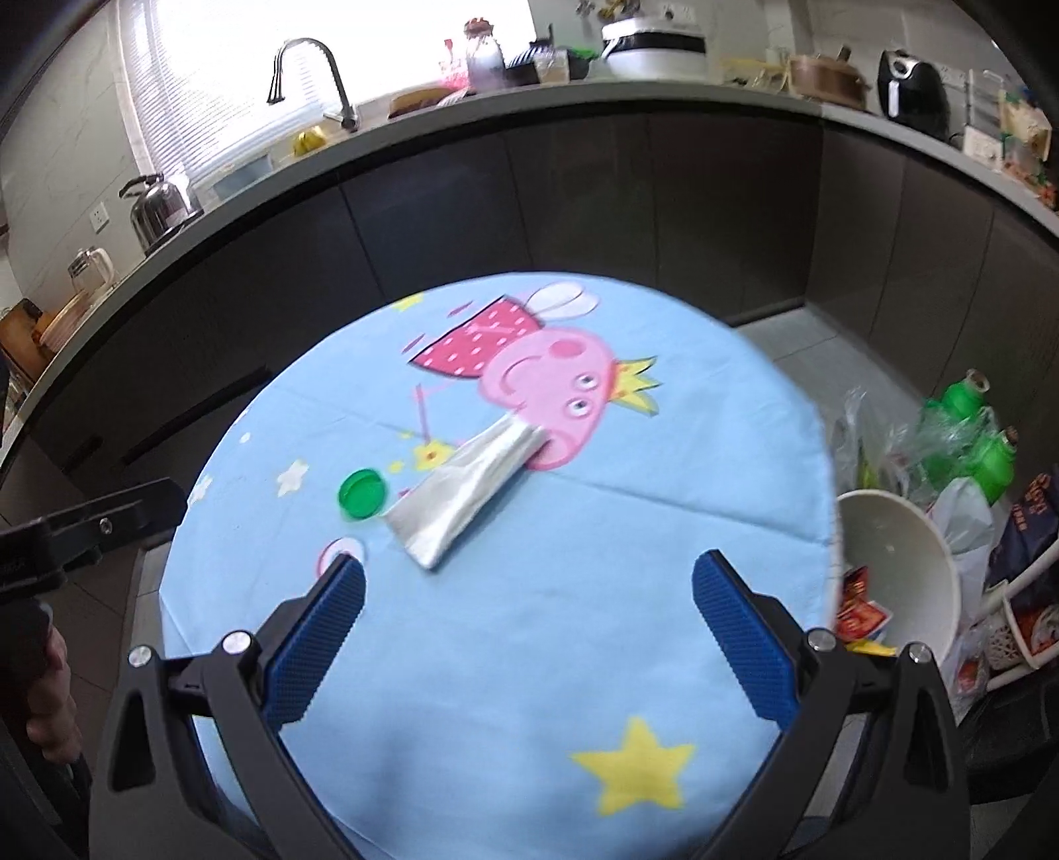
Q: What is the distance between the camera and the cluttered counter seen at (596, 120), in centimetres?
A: 66 cm
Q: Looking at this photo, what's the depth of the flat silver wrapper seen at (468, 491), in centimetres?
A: 24 cm
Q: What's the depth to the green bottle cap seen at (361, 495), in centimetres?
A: 27 cm
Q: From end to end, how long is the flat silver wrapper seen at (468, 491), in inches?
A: 4 in
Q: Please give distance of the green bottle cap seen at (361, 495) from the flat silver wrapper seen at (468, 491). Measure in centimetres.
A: 9 cm
